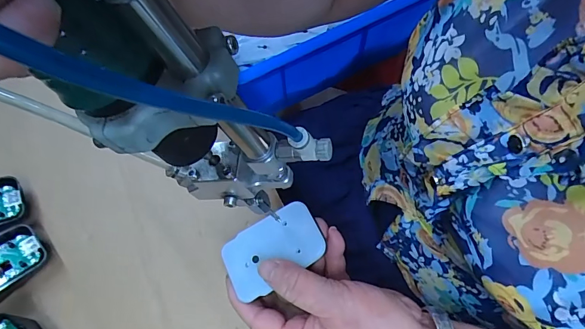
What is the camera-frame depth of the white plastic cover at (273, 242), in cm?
25.8
